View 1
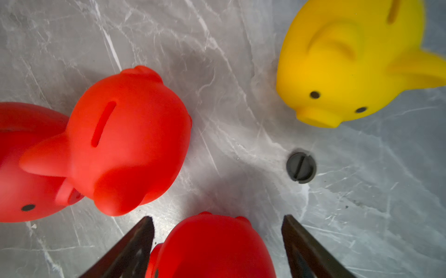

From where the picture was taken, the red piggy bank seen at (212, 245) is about 125 millimetres away.
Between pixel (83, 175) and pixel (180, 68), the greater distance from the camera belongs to pixel (180, 68).
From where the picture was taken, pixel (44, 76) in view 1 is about 223 millimetres away.
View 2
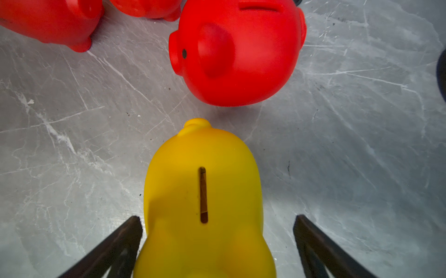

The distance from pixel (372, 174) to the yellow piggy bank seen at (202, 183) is 232 millimetres.
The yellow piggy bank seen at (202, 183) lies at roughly 98 millimetres from the camera.
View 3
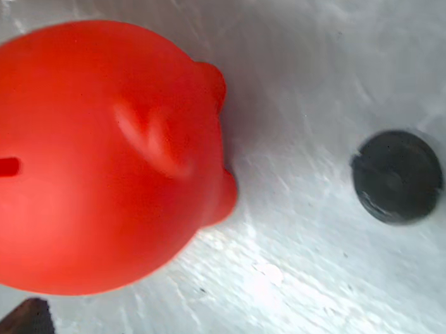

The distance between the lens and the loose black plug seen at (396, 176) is 167 millimetres.
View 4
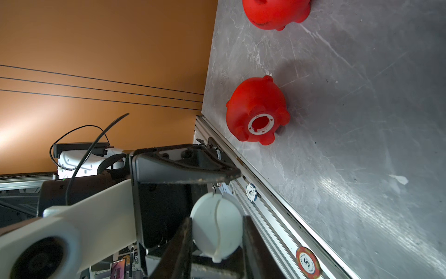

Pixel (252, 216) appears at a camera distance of 388 millimetres.
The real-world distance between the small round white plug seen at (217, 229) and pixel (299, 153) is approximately 228 millimetres.
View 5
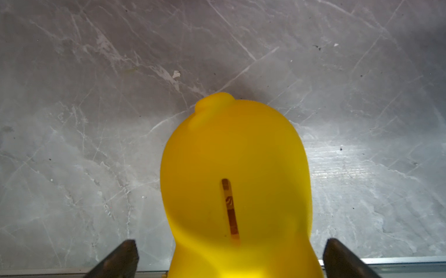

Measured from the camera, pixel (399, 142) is 167 millimetres away.
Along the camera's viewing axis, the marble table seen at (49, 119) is 206 millimetres out.
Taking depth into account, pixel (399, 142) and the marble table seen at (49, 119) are 335 millimetres apart.
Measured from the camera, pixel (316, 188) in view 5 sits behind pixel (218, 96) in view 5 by 76 millimetres.
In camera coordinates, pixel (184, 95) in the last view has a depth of 182 millimetres.
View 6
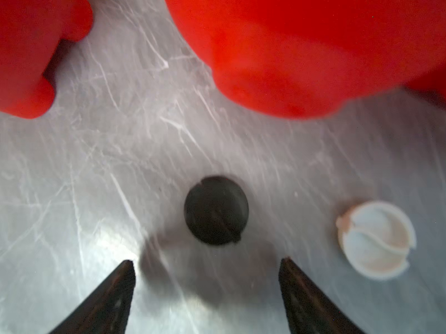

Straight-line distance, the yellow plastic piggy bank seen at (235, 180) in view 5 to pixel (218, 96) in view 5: 45 millimetres.
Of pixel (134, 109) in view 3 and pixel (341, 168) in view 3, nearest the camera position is pixel (134, 109) in view 3.
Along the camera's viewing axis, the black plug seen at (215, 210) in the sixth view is 98 millimetres out.
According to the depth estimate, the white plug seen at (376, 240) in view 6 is 103 millimetres from the camera.
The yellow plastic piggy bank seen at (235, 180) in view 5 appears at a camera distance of 94 millimetres.
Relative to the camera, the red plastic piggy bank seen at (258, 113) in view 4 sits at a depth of 251 millimetres.
